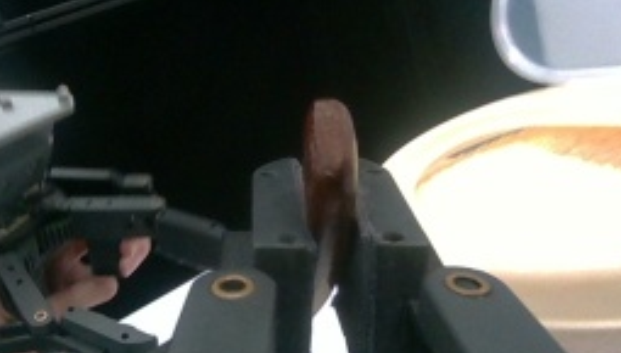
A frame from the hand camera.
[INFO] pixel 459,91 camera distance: 1551 millimetres
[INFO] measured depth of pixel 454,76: 1537 millimetres
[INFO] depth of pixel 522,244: 191 millimetres
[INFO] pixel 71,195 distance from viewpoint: 269 millimetres
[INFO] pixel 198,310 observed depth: 66 millimetres
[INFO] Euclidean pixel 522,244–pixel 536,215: 48 millimetres
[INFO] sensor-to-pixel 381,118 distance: 1571 millimetres
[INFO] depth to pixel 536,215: 232 millimetres
